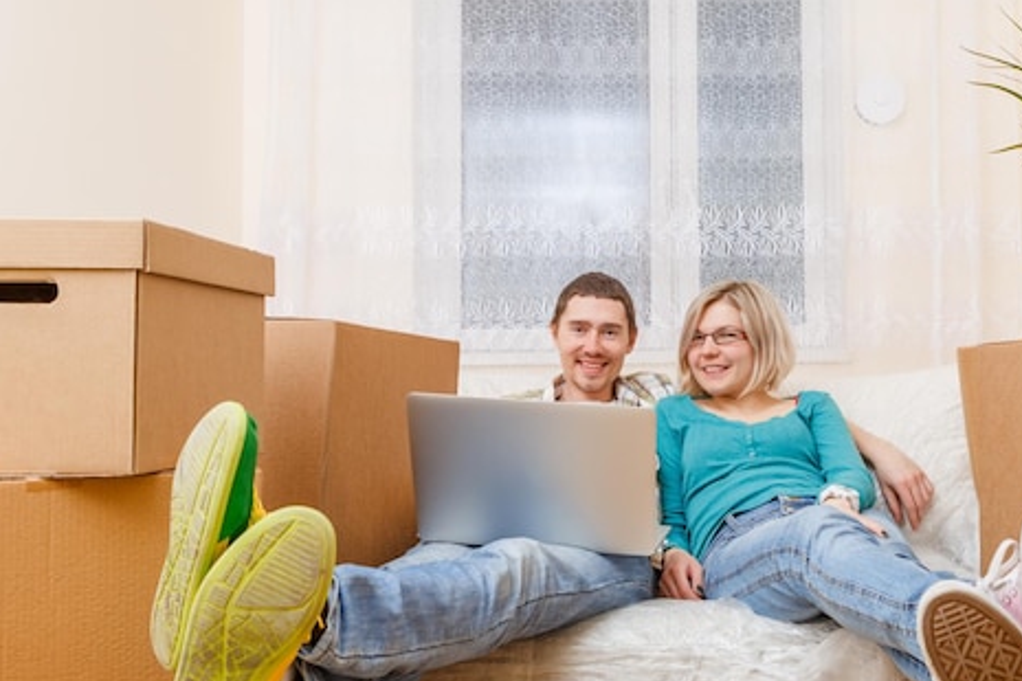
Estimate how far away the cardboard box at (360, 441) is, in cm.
154.0
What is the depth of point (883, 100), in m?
2.730
